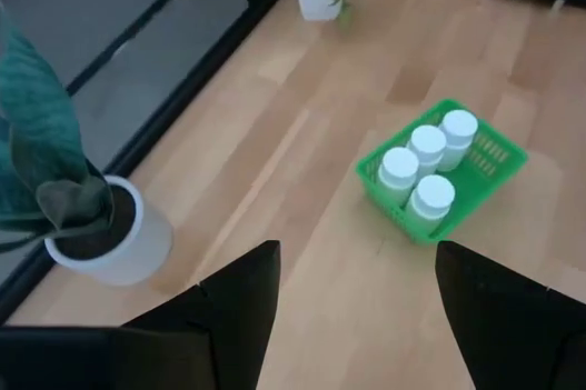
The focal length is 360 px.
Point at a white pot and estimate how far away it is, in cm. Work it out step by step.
Position in the image: (319, 10)
Edges: (300, 5), (340, 5)
Size in pixels = 340 − 300 = 40 px
Real size ≈ 6.3 cm
Distance from the camera = focal length × real size ÷ size in pixels = 360 × 6.3 ÷ 40 = 56.7 cm
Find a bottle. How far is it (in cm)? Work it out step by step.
Position in the image: (398, 166)
Edges: (388, 194), (407, 149)
Size in pixels = √((407 − 388)² + (194 − 149)²) = 49 px
Real size ≈ 5.0 cm
Distance from the camera = focal length × real size ÷ size in pixels = 360 × 5.0 ÷ 49 = 36.7 cm
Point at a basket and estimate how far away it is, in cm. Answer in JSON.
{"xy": [495, 158], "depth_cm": 40.9}
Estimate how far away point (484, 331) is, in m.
0.08
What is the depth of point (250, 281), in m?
0.08
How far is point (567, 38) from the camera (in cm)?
54.6
